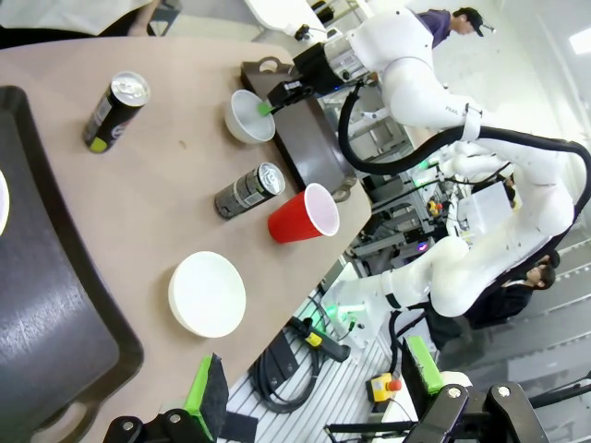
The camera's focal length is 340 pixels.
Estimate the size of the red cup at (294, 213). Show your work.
Physical span ~ 12.4 cm
Endpoints: (269, 217), (336, 207)
Span in pixels = sqrt((336 - 269)**2 + (217 - 207)**2) = 68 px
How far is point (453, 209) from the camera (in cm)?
234.9
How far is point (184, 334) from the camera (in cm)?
41.8
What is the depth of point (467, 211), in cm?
229.3
